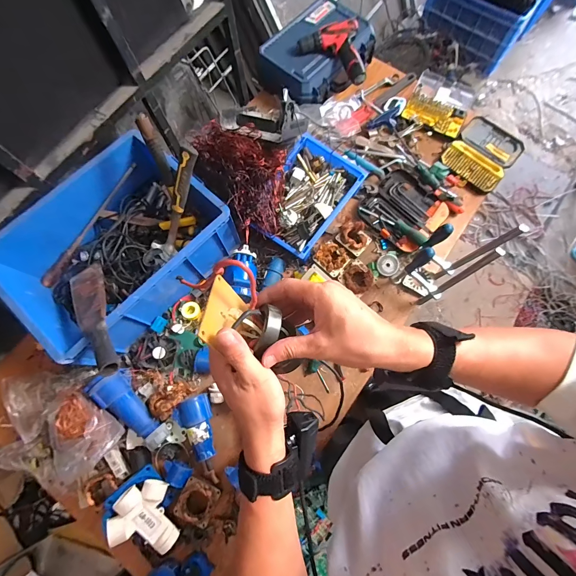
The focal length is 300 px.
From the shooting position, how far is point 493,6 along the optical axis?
186.4cm

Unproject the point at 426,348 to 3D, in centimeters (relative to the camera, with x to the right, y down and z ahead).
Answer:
(12.4, 5.5, 26.4)

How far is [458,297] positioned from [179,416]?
1485 millimetres

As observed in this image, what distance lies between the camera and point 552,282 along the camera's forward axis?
62.48 inches

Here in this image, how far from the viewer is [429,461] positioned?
0.366 metres

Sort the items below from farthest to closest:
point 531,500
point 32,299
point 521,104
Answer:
point 521,104, point 32,299, point 531,500

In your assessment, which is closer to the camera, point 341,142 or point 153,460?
point 153,460

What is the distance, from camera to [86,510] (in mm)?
686

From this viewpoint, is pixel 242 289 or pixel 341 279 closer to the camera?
pixel 242 289

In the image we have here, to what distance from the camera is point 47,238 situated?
2.737 feet

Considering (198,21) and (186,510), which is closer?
(186,510)

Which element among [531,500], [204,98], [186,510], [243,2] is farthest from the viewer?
[243,2]

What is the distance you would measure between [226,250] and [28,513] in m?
1.052

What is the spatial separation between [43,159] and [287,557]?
94.3 centimetres

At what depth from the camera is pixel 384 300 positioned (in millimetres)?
835

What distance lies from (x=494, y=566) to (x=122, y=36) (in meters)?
1.109

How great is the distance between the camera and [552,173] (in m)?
1.833

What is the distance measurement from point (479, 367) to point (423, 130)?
960 mm

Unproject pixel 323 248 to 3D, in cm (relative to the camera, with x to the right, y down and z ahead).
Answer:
(9.9, -10.6, 82.5)

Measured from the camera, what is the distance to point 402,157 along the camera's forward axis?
945mm

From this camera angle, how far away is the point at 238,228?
75.1cm

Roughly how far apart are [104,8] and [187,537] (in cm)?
117.8

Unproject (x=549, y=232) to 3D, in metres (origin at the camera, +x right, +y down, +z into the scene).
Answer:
(1.529, -0.318, 1.726)
